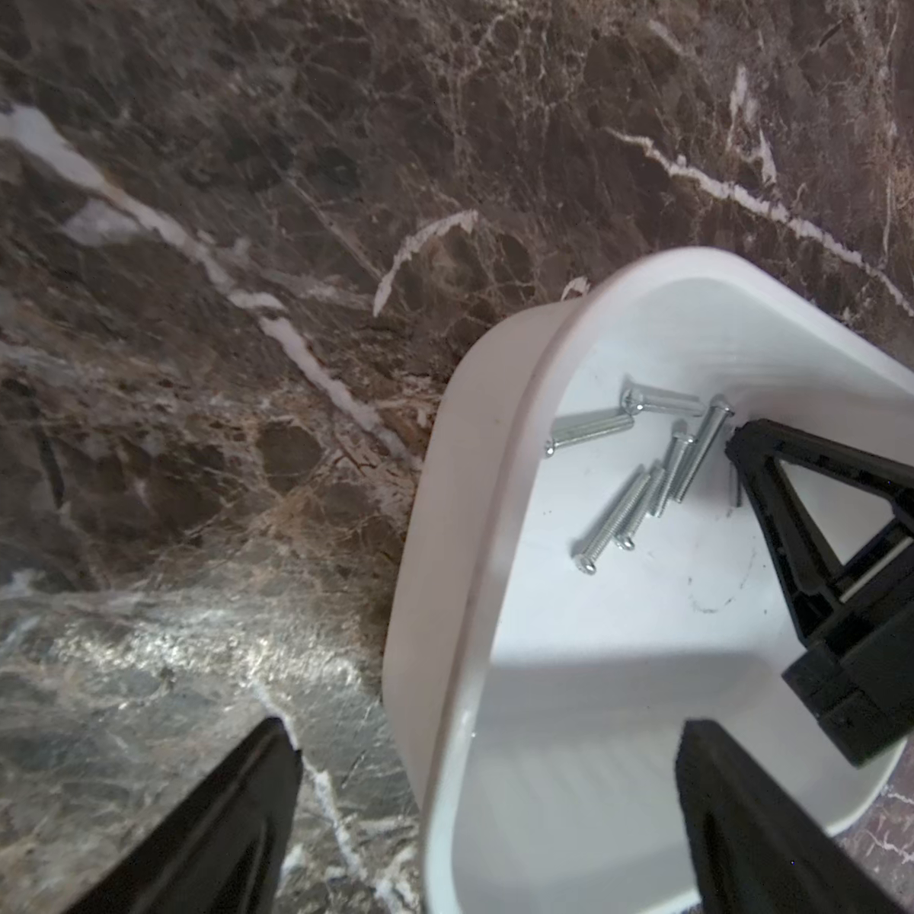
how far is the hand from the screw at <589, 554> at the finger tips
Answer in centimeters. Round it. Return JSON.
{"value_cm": 10}
